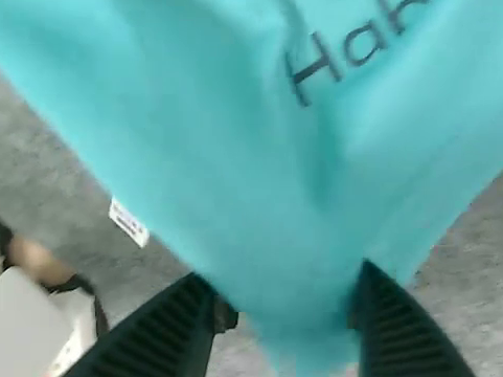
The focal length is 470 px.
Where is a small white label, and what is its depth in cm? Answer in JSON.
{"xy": [138, 236], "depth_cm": 21.5}
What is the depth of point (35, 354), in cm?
20.8
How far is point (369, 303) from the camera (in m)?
0.112
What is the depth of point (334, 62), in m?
0.143
